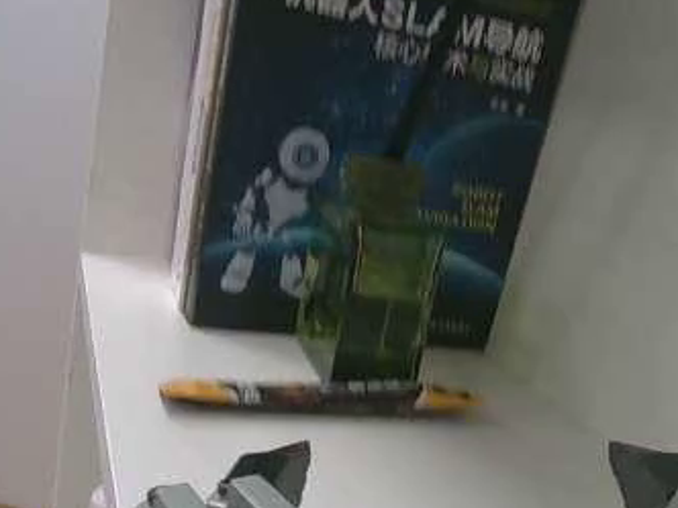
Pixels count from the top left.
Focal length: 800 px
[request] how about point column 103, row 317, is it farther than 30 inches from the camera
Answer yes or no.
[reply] No
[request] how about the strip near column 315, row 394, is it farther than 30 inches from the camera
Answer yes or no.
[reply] No
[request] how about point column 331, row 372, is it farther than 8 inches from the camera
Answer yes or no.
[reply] Yes
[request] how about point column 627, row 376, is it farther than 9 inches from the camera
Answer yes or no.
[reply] Yes
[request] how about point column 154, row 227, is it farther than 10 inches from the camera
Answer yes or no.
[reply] Yes
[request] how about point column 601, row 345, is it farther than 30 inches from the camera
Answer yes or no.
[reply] No
